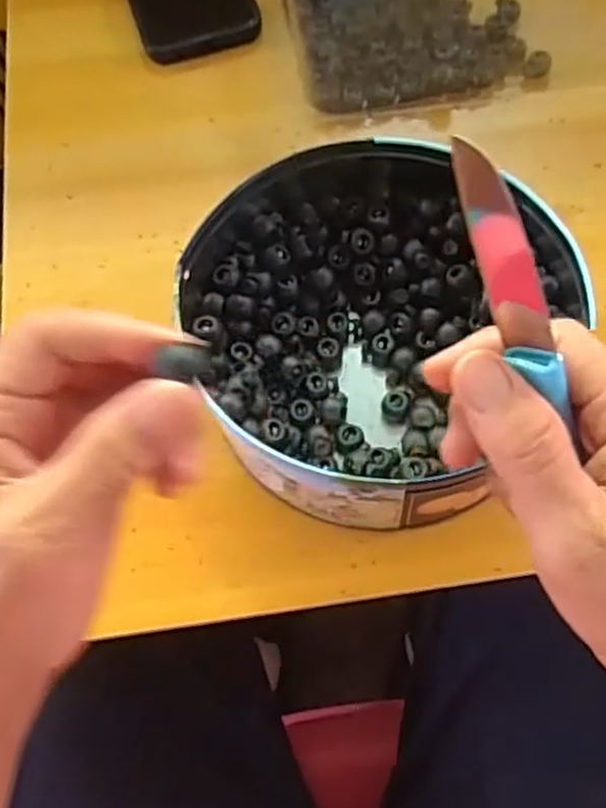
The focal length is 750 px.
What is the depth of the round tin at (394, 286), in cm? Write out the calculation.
Edges: (176, 315), (596, 315)
True size ≈ 21.9 cm
Size in pixels = 596 - 176 = 420 px
Distance = focal length × true size / size in pixels = 750 × 21.9 / 420 = 39.1 cm
